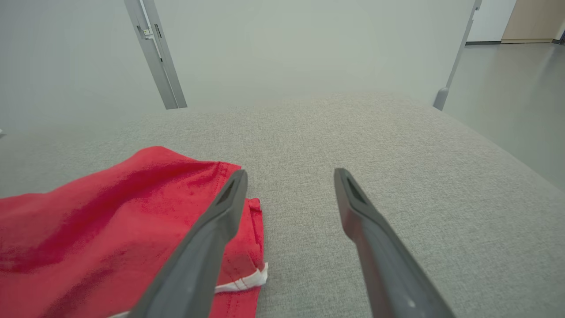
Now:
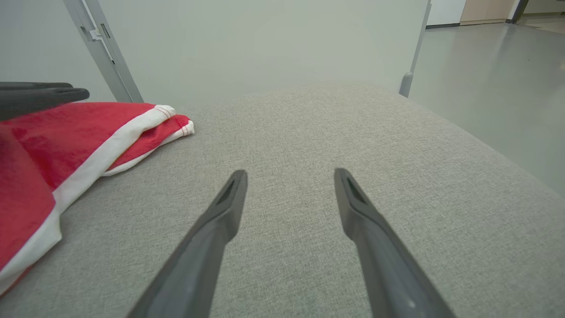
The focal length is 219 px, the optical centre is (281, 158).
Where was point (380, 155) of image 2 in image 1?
[415, 164]
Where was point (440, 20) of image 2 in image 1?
[481, 37]
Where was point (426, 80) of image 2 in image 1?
[462, 97]
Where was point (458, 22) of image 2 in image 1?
[499, 40]
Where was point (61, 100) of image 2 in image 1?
moved
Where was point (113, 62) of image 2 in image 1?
[161, 59]
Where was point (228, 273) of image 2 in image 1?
[266, 254]
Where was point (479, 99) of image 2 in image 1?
[518, 120]
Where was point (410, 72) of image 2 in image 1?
[446, 88]
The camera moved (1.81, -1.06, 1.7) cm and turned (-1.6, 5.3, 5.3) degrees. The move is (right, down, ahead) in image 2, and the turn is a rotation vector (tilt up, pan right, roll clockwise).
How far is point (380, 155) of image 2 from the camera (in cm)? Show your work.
Match in image 1: (415, 164)
Lens distortion: small
Without the rotation = (415, 164) rotated by (1.6, -5.3, -5.3) degrees = (388, 147)
Parallax in x = 388 − 380 = 8 px, too small to triangulate
Depth ≈ 25.9 cm
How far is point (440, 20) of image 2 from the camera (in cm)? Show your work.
Match in image 1: (481, 37)
Lens distortion: too large to triangulate
Depth ≈ 312.8 cm
